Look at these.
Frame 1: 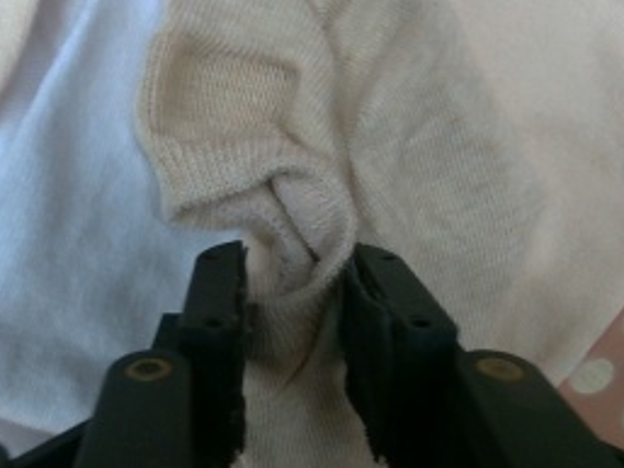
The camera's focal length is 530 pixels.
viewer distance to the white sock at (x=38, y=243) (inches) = 3.4
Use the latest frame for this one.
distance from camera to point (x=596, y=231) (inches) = 4.8
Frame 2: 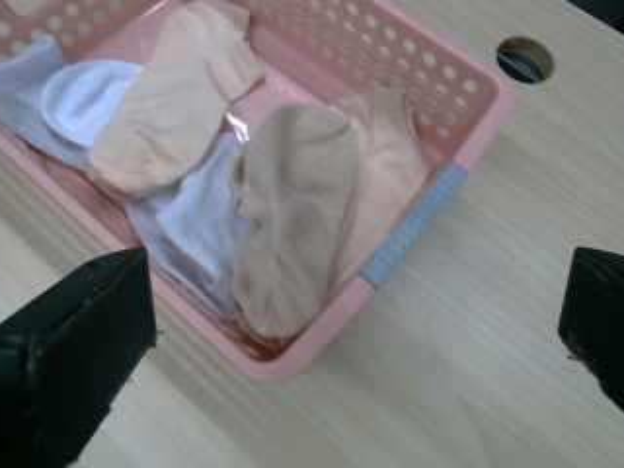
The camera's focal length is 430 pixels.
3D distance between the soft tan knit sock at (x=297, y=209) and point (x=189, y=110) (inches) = 4.2
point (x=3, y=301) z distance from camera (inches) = 10.5
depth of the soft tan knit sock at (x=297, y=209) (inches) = 10.3
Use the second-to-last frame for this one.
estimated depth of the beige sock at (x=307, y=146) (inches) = 3.9
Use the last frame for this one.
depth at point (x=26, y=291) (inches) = 10.6
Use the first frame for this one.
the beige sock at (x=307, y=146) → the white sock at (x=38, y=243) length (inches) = 2.0
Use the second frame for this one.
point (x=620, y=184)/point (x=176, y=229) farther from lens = point (x=620, y=184)
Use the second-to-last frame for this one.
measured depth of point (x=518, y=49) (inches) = 4.6
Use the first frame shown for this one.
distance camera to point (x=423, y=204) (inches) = 4.3
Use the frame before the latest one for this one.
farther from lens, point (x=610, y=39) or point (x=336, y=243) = point (x=610, y=39)
